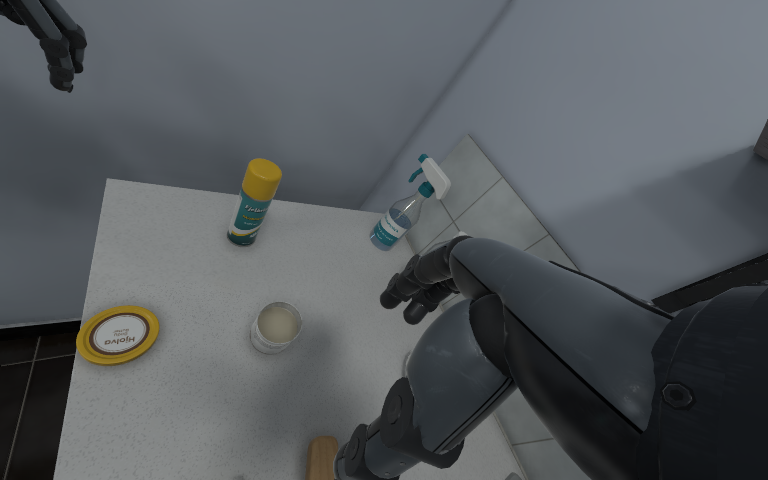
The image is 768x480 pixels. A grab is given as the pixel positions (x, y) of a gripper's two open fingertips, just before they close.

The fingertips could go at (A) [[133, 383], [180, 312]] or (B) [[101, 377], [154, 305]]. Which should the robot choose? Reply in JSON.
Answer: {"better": "B", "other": "slips"}

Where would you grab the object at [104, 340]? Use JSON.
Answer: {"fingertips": [[63, 350], [169, 323]]}

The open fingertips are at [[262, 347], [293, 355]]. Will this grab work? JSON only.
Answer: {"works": false, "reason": "finger_hits_object"}

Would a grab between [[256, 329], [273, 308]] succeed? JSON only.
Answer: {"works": false, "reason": "finger_hits_object"}

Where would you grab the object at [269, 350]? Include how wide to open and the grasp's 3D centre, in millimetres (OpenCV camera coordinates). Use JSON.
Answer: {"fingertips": [[238, 327], [284, 362]], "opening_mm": 81, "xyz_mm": [-173, 149, 382]}

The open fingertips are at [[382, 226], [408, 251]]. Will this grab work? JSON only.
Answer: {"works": false, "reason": "finger_hits_object"}

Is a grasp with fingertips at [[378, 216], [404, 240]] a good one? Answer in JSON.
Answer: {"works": true}

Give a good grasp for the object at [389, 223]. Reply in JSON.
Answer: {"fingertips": [[380, 214], [402, 241]]}

